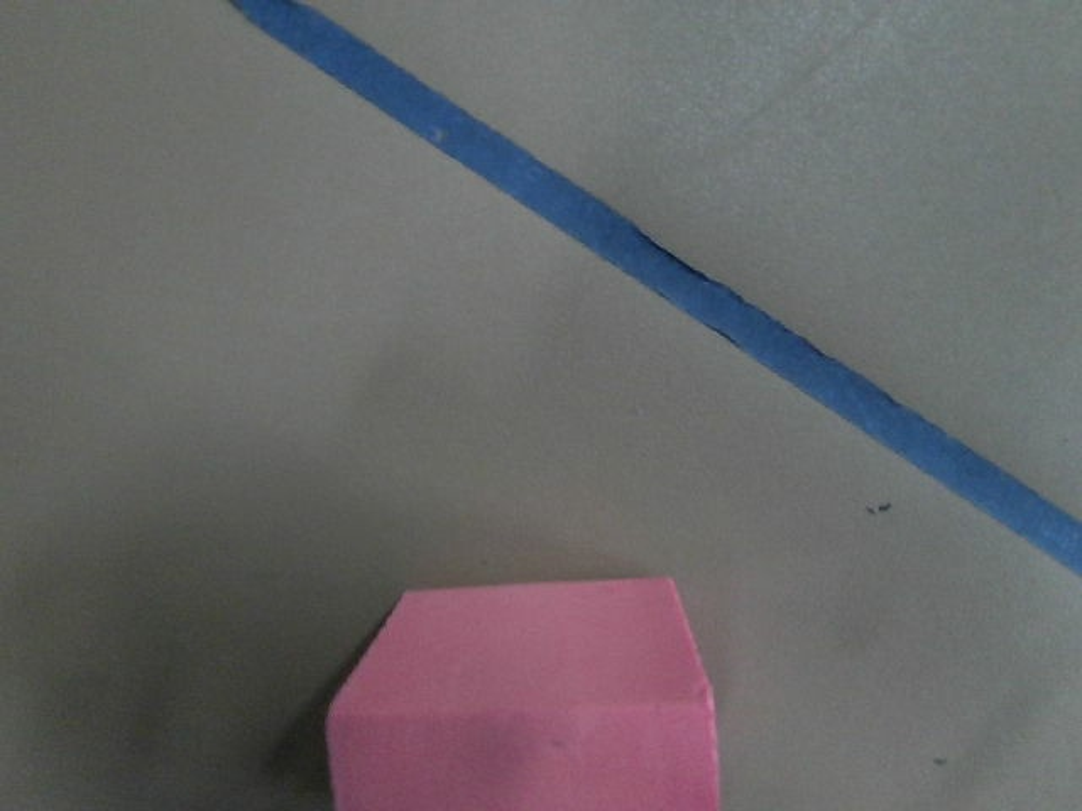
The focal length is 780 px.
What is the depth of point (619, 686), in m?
0.130
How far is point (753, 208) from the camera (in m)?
0.172
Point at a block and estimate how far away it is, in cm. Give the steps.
Position in the image: (535, 696)
Edges: (338, 694), (710, 694)
Apparent span = 710 − 338 = 372 px
Real span ≈ 6.2 cm
Depth = focal length × real span ÷ apparent span = 780 × 6.2 ÷ 372 = 13.0 cm
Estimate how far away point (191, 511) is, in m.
0.181
